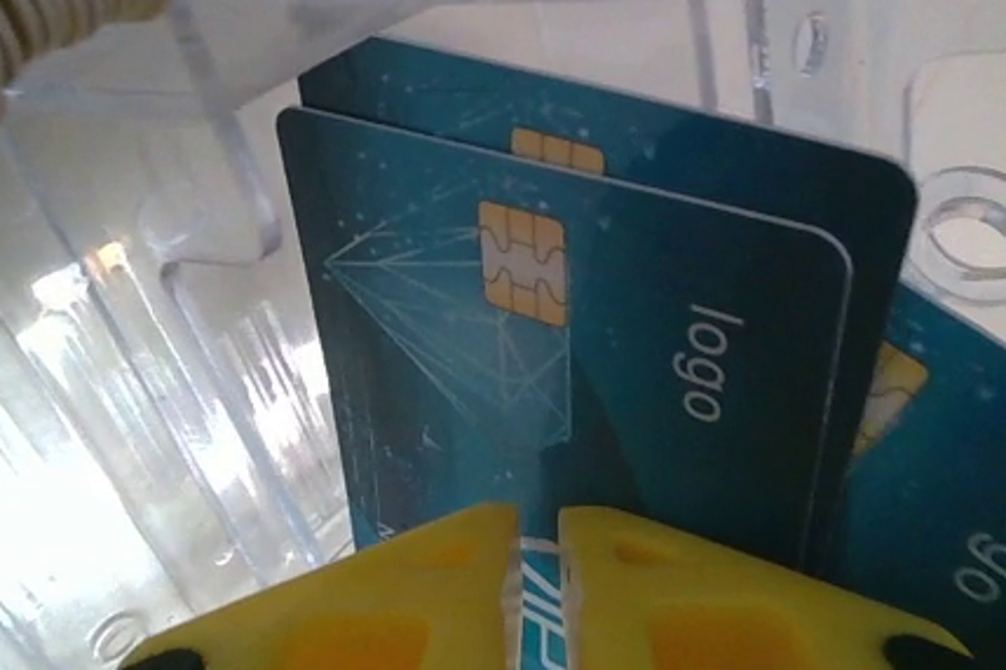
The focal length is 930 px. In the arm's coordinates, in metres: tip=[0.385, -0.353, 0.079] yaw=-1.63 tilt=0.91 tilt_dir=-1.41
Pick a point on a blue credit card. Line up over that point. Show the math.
Blue credit card: at (411, 347)
Where the gripper would land: (220, 386)
Error right in the picture ≈ -0.007 m (as if seen from straight overhead; perspective puts the point's pixel right of the landing spot)
Error up in the picture ≈ 0.022 m
Picture right, in the arm's axes = (cos(yaw), sin(yaw)) = (cos(-1.63), sin(-1.63)) = (-0.059, -0.998)
Picture up, in the arm's axes = (-sin(yaw), cos(yaw)) = (0.998, -0.059)
Move = error right × picture right + error up × picture up = -0.007 × (-0.059, -0.998) + 0.022 × (0.998, -0.059) = (0.022, 0.006) m
Target = tip + move = (0.385, -0.353) + (0.022, 0.006) = (0.407, -0.347) m
Distance to move = √(0.022² + 0.006²) = 0.023 m
Lined up before moving (within 0.02 m)? 0.023 ≥ 0.02, so no
